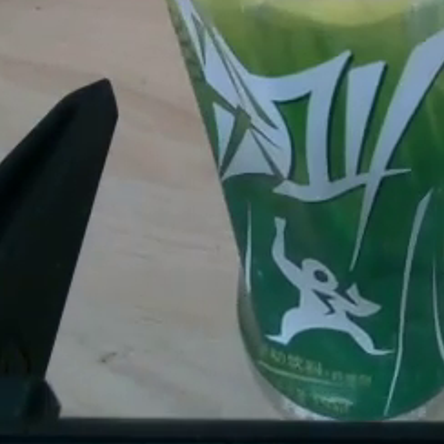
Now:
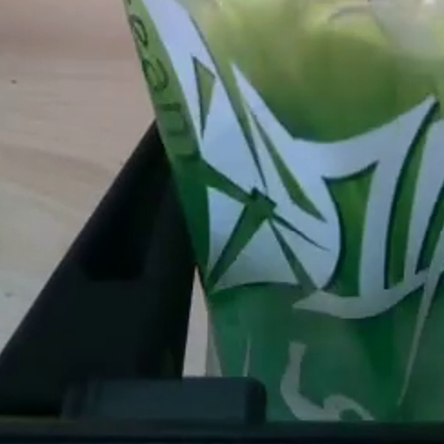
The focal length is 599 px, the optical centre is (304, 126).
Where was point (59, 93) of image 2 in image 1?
[82, 20]
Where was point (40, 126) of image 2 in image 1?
[66, 47]
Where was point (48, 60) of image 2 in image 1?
out of view
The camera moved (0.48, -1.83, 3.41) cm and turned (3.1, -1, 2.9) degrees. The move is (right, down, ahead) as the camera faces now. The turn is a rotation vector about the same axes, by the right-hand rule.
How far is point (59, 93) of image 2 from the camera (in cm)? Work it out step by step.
Match in image 1: (82, 20)
Lens distortion: small
Corrected for the turn = (82, 20) rotated by (-3.1, 1, -2.9) degrees = (91, 65)
Parallax in x = 91 - 59 = 32 px
Pixels from centre = 91 - 304 = -213 px
Depth = (focal length * move right - pixels from centre * move ahead) / parallax = (599 * 0.48 - (-213) * 3.41) / 32 = (287.52 - (-726.33)) / 32 = 1013.85 / 32 = 31.7 cm
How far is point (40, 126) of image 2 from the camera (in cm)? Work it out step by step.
Match in image 1: (66, 47)
Lens distortion: small
Corrected for the turn = (66, 47) rotated by (-3.1, 1, -2.9) degrees = (76, 92)
Parallax in x = 76 - 40 = 36 px
Pixels from centre = 76 - 304 = -228 px
Depth = (focal length * move right - pixels from centre * move ahead) / parallax = (599 * 0.48 - (-228) * 3.41) / 36 = (287.52 - (-777.48)) / 36 = 1065 / 36 = 29.6 cm
